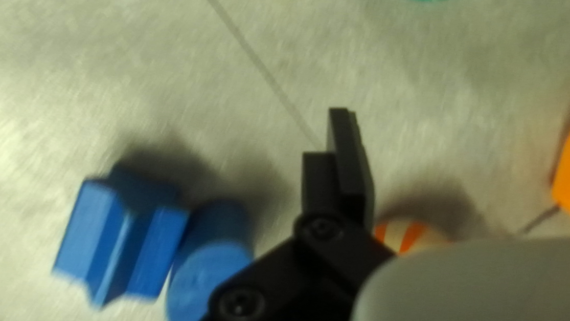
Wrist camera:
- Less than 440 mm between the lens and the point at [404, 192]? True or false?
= true
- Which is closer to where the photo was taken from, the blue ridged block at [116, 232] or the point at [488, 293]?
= point at [488, 293]
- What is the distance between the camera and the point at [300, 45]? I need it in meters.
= 0.222
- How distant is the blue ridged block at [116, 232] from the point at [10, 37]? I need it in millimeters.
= 88
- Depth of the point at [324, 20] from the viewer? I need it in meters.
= 0.220
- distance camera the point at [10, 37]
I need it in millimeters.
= 209
